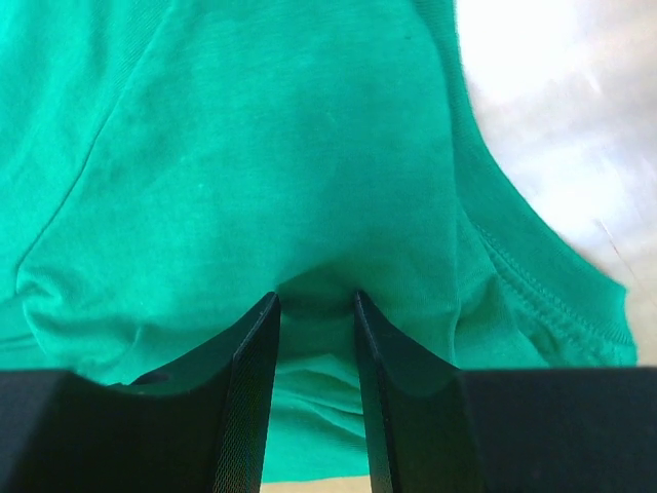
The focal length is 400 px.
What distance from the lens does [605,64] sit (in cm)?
11.5

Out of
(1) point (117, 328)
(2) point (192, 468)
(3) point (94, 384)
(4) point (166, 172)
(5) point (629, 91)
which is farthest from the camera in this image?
(1) point (117, 328)

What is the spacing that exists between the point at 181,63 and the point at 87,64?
0.036m

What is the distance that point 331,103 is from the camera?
130mm

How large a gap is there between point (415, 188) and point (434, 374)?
0.076 m

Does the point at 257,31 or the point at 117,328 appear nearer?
the point at 257,31

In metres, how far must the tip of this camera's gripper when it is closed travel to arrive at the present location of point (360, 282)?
0.018

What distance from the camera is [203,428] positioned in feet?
0.208

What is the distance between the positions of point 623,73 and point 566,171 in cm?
3.0

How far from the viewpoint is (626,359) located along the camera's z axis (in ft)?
0.473

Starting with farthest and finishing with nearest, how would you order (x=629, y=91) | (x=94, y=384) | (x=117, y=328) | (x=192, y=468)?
(x=117, y=328) → (x=629, y=91) → (x=192, y=468) → (x=94, y=384)

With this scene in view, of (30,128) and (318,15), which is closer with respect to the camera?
(318,15)

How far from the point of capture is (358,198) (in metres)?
0.141

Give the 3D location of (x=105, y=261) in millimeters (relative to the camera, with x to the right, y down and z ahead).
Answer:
(-92, 5, 163)

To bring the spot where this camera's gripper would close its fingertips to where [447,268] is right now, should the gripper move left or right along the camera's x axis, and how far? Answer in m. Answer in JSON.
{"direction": "right", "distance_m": 0.047}

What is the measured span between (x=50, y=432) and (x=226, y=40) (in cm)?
12.3

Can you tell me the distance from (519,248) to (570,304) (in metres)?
0.028

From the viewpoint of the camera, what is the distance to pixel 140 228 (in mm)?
156

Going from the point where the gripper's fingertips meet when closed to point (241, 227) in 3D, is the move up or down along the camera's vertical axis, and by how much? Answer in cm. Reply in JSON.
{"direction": "up", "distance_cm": 2.7}

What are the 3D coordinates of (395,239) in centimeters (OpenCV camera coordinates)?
(2.3, -0.3, 14.2)

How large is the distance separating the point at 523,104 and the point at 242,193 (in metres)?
0.097

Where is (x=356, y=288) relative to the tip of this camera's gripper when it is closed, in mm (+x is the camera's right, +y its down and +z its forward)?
(16, -5, 1)

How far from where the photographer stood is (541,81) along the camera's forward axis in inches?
4.67

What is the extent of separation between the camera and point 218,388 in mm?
71

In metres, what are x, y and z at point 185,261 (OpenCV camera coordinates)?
(-0.057, 0.005, 0.157)

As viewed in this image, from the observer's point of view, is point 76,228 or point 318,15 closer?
point 318,15

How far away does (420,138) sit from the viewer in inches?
5.17
